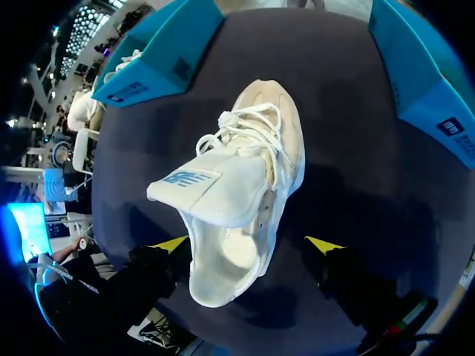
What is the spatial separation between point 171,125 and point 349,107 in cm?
33.5

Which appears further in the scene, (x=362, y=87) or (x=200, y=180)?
(x=362, y=87)

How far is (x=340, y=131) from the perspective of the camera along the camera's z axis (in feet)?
0.627

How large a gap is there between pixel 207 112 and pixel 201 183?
0.734 feet

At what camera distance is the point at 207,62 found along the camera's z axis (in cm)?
26.3

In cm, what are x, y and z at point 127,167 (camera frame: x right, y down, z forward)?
(-33.4, -4.0, 33.6)

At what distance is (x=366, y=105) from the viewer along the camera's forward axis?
0.174m

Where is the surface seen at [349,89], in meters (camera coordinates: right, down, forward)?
(0.166, -0.151, 0.183)

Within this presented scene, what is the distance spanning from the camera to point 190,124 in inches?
10.54

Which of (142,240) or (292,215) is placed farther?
(142,240)

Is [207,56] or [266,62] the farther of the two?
[207,56]

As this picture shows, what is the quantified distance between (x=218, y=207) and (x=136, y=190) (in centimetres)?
36.0

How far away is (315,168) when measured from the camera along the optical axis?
20.3 cm

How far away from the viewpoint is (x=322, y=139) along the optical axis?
0.657 ft

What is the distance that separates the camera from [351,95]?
0.182m

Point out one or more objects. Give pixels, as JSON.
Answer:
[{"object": "shoe", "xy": [245, 185]}]

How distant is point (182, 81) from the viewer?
252mm

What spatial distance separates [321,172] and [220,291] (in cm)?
19.6
